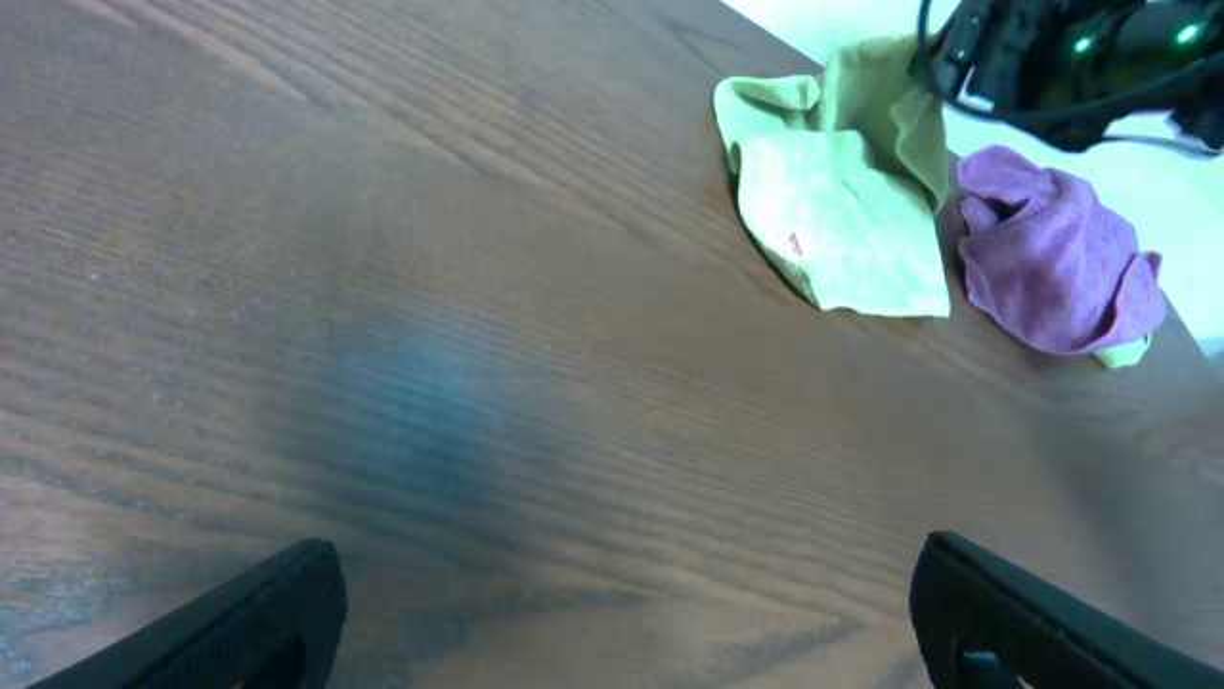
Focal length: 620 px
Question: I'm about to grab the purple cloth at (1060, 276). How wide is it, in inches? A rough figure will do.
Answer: Roughly 9 in.

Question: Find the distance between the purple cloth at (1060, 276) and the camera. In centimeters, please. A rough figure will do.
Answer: Roughly 55 cm.

